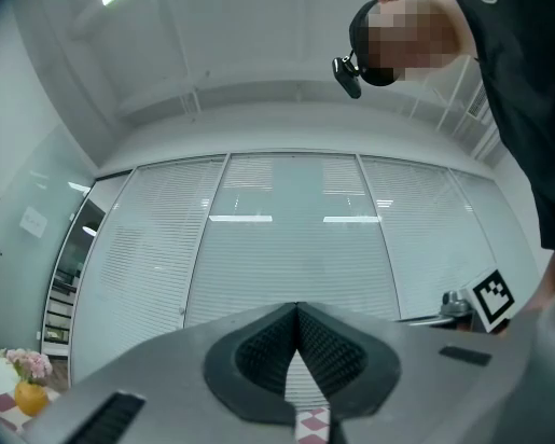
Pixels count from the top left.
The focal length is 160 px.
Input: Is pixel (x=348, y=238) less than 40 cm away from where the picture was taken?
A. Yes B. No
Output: B. No
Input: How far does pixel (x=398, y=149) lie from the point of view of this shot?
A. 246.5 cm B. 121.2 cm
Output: B. 121.2 cm
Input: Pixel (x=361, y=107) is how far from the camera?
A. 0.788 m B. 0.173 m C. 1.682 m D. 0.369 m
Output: C. 1.682 m
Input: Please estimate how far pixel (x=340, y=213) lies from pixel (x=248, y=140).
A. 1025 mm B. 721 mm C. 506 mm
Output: A. 1025 mm
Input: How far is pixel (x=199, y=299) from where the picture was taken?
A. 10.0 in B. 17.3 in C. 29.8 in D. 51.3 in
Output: C. 29.8 in
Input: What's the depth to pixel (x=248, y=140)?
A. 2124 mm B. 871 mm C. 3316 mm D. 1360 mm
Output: D. 1360 mm
